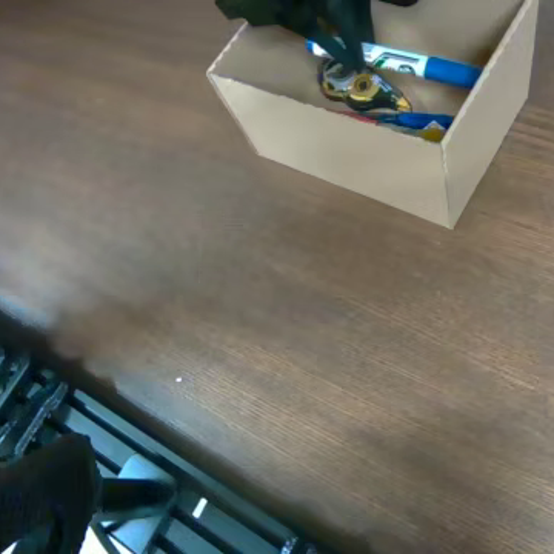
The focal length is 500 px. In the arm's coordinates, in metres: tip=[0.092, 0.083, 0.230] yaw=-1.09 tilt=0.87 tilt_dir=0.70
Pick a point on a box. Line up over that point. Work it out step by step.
Box: at (419, 174)
Where the gripper would land: (435, 483)
Gap right in the picture: about 0.008 m, after correcting for the viewing angle (in raw pixels, the point is left of the landing spot)
Gap up in the picture: about 0.184 m
Picture right, in the arm's axes = (cos(yaw), sin(yaw)) = (cos(-1.09), sin(-1.09)) = (0.462, -0.887)
Picture up, in the arm's axes = (-sin(yaw), cos(yaw)) = (0.887, 0.462)
Move = gap right * picture right + gap up * picture up = 0.008 * (0.462, -0.887) + 0.184 * (0.887, 0.462) = (0.167, 0.078) m
New position = tip + move = (0.092, 0.083) + (0.167, 0.078) = (0.259, 0.161) m
Length of the move = sqrt(0.167^2 + 0.078^2) = 0.184 m
Lined up to begin with (within 0.02 m)? 0.184 >= 0.02, so no
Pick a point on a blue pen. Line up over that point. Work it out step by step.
Blue pen: at (439, 70)
Where the gripper would land: (435, 483)
Gap right in the picture: about 0.028 m
Gap up in the picture: about 0.304 m
Picture right, in the arm's axes = (cos(yaw), sin(yaw)) = (cos(-1.09), sin(-1.09)) = (0.462, -0.887)
Picture up, in the arm's axes = (-sin(yaw), cos(yaw)) = (0.887, 0.462)
Move = gap right * picture right + gap up * picture up = 0.028 * (0.462, -0.887) + 0.304 * (0.887, 0.462) = (0.283, 0.116) m
New position = tip + move = (0.092, 0.083) + (0.283, 0.116) = (0.375, 0.199) m
Length of the move = sqrt(0.283^2 + 0.116^2) = 0.306 m
Lined up to begin with (within 0.02 m)? 0.306 >= 0.02, so no
